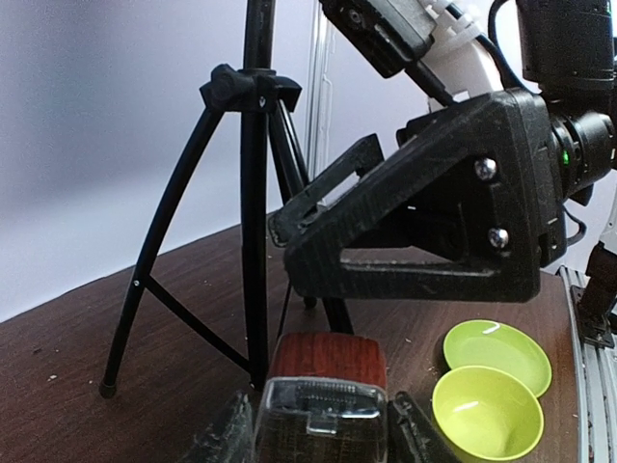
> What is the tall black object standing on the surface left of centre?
It is a tripod.
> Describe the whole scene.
A black robot arm with an open-framed gripper reaches over a dark brown wooden surface, with a black tripod standing behind it against a pale wall. A yellow-green bowl and plate sit at the lower right. In the foreground, a reddish-brown block with a clear plastic-looking piece in front of it is at the bottom edge.
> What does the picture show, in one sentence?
It shows a black robot gripper above a dark wooden surface, with a tripod behind it and yellow-green dishes to the right.
> Now determine: the bowl @ column 487, row 415 or the point @ column 326, row 386, which is farther from the camera? Tell me briefly.
Probably the bowl.
> camera to the plate @ column 496, row 352 distance pls
Tell me briefly.
Its depth is about 36.6 cm.
> what is distance of pixel column 561, row 290 to the camera
Tell me briefly.
Pixel column 561, row 290 sits about 53.0 cm away.
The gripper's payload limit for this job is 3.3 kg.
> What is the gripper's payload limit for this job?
The payload limit is 3.3 kg.
